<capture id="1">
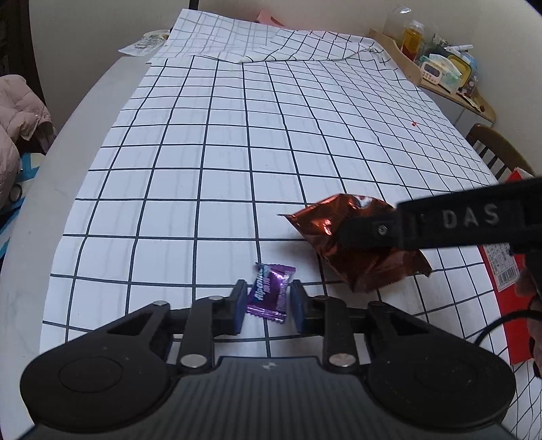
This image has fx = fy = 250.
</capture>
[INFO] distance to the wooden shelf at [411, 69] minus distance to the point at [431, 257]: 358 millimeters
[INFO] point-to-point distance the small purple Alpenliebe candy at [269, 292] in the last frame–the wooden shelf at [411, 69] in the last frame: 807 millimeters
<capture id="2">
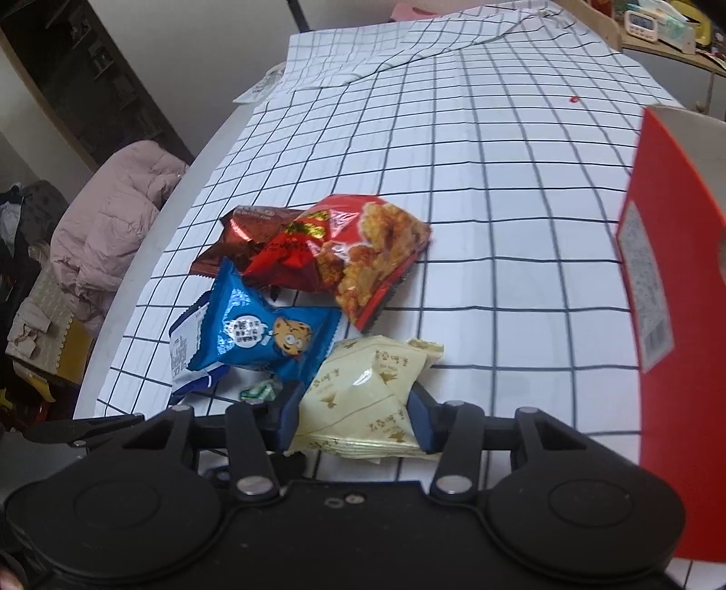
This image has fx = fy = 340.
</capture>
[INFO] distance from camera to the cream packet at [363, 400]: 127 millimeters
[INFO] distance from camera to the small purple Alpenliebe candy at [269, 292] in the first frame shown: 159 millimeters
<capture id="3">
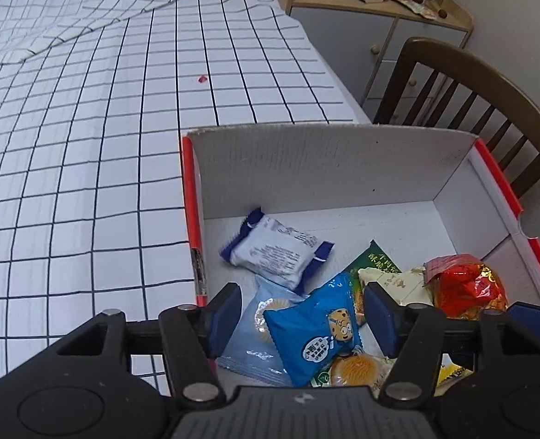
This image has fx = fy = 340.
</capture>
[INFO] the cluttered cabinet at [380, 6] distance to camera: 714 millimeters
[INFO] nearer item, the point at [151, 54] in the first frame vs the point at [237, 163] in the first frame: The point at [237, 163] in the first frame
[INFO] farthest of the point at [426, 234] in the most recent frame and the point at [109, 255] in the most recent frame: The point at [426, 234] in the most recent frame
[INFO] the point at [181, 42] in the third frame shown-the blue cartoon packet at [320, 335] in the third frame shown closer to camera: The blue cartoon packet at [320, 335] in the third frame shown
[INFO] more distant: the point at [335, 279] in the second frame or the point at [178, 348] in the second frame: The point at [178, 348] in the second frame
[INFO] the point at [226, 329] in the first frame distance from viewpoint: 98 millimeters
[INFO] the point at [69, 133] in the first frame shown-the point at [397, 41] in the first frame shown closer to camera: The point at [69, 133] in the first frame shown
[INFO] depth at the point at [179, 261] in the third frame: 304 millimeters
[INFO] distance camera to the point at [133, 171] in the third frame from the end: 218 millimeters
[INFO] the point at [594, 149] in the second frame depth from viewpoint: 242 millimeters
